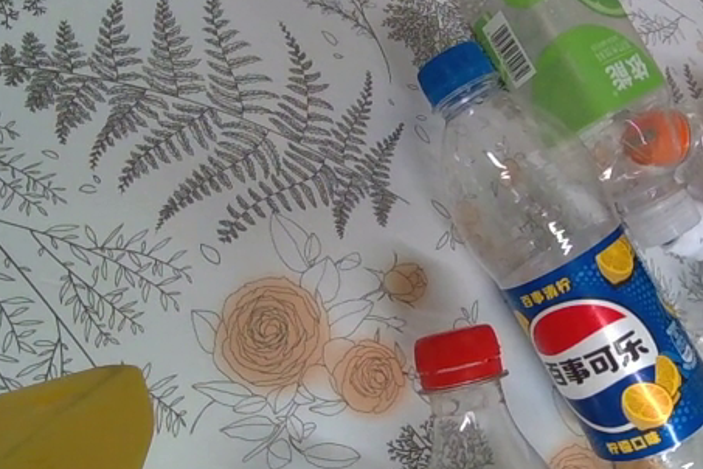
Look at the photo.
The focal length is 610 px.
Question: how far forward must the claw go to be level with the blue-label bottle at (x=604, y=356)
Answer: The blue-label bottle at (x=604, y=356) is 0.100m ahead.

Question: What's the sideways correction so the jaws line up with the blue-label bottle at (x=604, y=356)?
Answer: About 0.059m right.

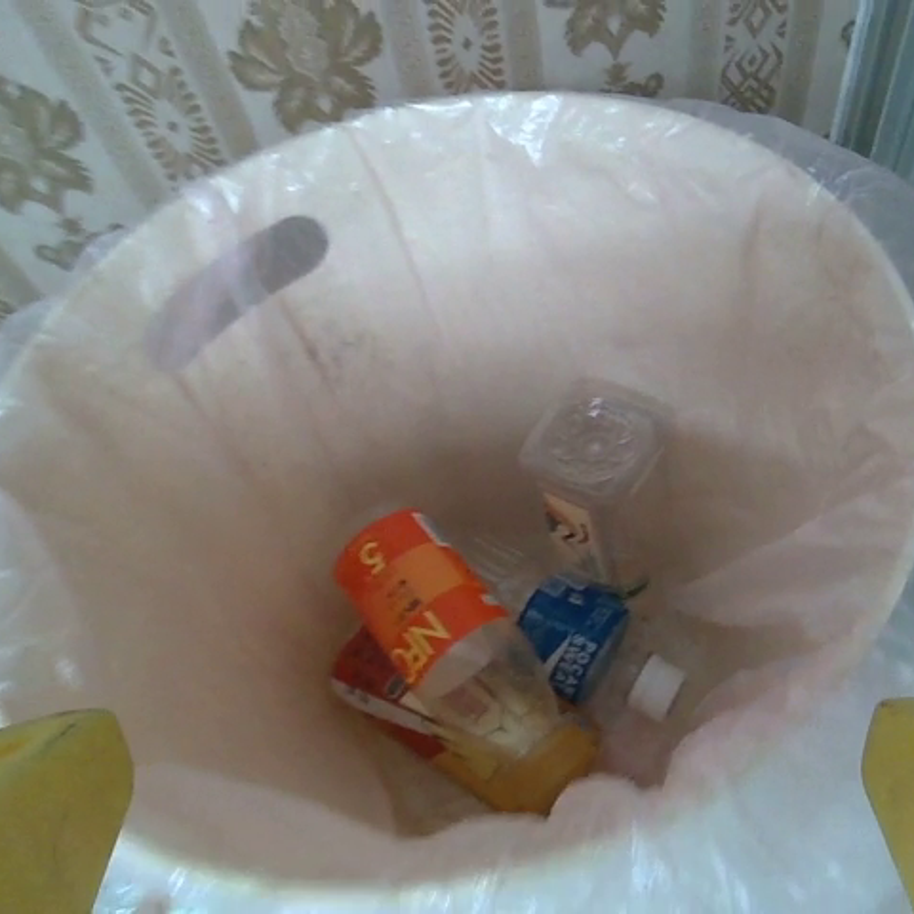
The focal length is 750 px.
Question: how far forward must the claw go to be level with the bin at (x=349, y=343)
Answer: The bin at (x=349, y=343) is 0.267m ahead.

Question: What's the sideways correction so the jaws line up with the orange-labelled bottle at (x=416, y=591)?
Answer: About 0.033m left.

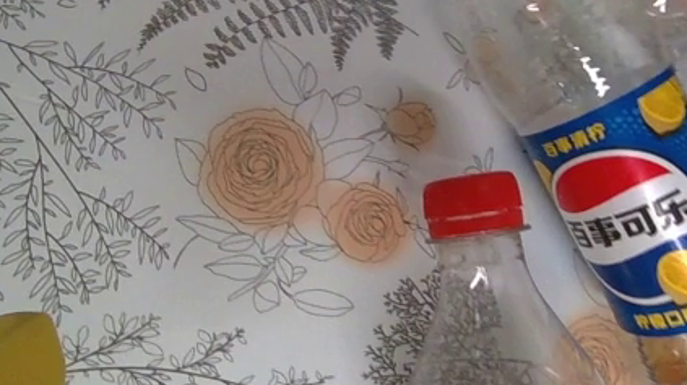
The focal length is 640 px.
Question: how far forward must the claw go to be level with the Pepsi bottle at (x=619, y=155)
Answer: The Pepsi bottle at (x=619, y=155) is 0.101m ahead.

Question: What's the sideways correction so the jaws line up with the Pepsi bottle at (x=619, y=155)?
Answer: About 0.077m right.

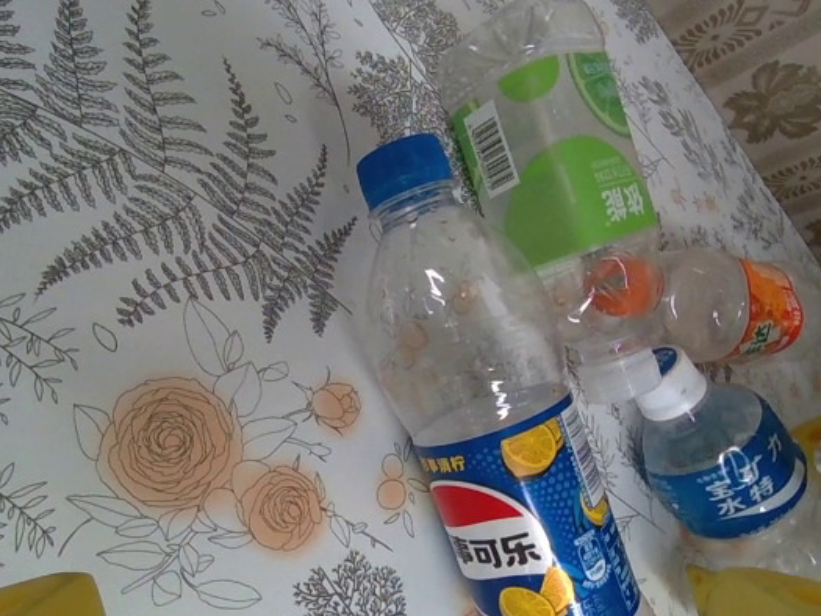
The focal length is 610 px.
Question: how far forward must the claw go to be level with the Pepsi bottle at (x=513, y=516)
Answer: The Pepsi bottle at (x=513, y=516) is 0.081m ahead.

Question: What's the sideways correction so the jaws line up with the Pepsi bottle at (x=513, y=516)?
Answer: About 0.035m right.

